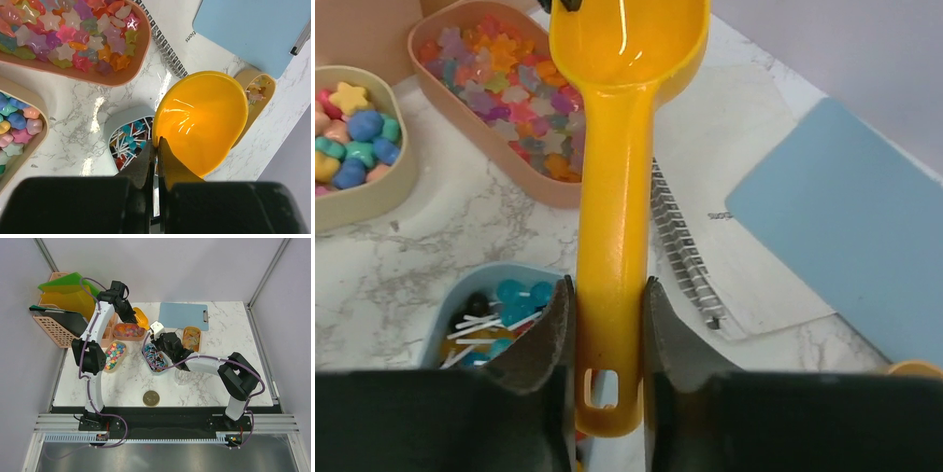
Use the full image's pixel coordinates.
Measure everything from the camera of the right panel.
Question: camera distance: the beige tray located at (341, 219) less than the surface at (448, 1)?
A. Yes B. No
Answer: A. Yes

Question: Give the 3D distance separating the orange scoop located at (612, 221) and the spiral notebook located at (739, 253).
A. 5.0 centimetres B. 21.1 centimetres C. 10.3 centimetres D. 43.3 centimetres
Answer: B. 21.1 centimetres

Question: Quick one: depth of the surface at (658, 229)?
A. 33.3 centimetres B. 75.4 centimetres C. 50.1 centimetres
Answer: A. 33.3 centimetres

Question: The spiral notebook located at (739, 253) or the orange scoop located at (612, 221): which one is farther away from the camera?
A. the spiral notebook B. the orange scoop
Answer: A. the spiral notebook

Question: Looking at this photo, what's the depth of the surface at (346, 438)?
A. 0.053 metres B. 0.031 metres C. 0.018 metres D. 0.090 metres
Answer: B. 0.031 metres

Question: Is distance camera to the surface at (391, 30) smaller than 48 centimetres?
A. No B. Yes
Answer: B. Yes

